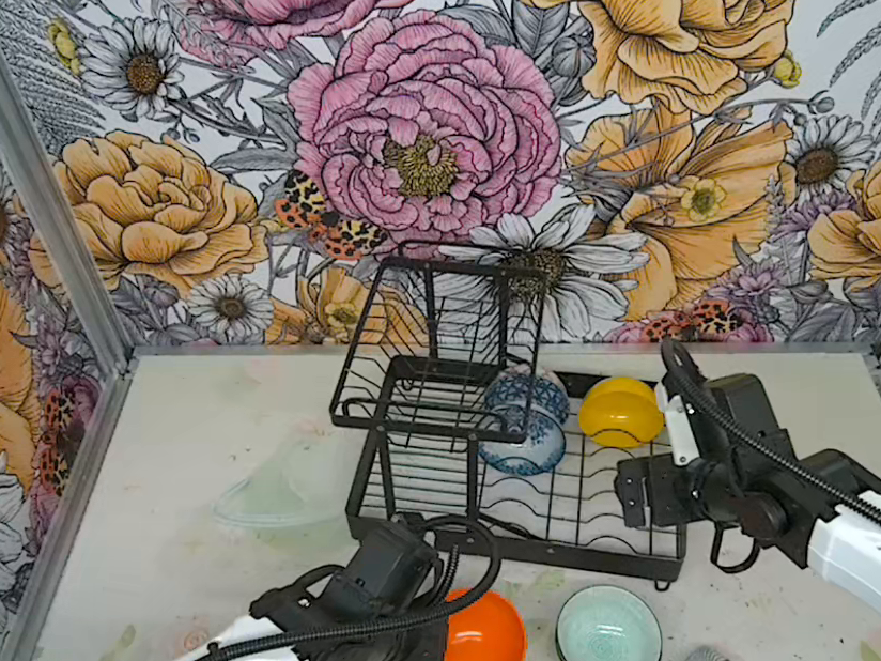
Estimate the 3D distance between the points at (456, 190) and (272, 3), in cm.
30.8
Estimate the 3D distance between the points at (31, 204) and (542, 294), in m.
0.694
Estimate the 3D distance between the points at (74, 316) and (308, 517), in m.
0.459
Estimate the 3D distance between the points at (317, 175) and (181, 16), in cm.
23.4
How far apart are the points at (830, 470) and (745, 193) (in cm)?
59.7
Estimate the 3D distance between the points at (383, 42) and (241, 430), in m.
0.544
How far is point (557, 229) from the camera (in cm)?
111.7
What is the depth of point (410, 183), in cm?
105.9
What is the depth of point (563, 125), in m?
1.003
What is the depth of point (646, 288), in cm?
119.1
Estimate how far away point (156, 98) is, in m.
0.971
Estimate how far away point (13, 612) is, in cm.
101.0
